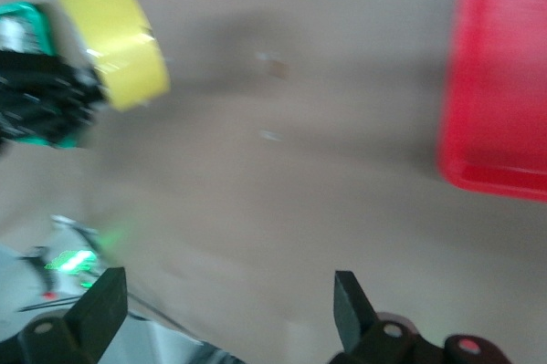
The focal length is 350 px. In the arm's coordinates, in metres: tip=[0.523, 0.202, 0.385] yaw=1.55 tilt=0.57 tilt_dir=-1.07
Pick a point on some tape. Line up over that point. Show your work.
Tape: pixel (111, 24)
Where the gripper would land: (385, 95)
Error right in the picture ≈ -0.186 m
Error up in the picture ≈ 0.103 m
Picture right, in the arm's axes = (cos(yaw), sin(yaw)) = (cos(1.55), sin(1.55)) = (0.021, 1.000)
Picture up, in the arm's axes = (-sin(yaw), cos(yaw)) = (-1.000, 0.021)
Move = error right · picture right + error up · picture up = -0.186 · (0.021, 1.000) + 0.103 · (-1.000, 0.021) = (-0.107, -0.184) m
Target = tip + move = (0.523, 0.202) + (-0.107, -0.184) = (0.416, 0.018) m
Length of the move = √((-0.107)² + (-0.184)²) = 0.213 m
Lined up to begin with (within 0.02 m)? 0.213 ≥ 0.02, so no
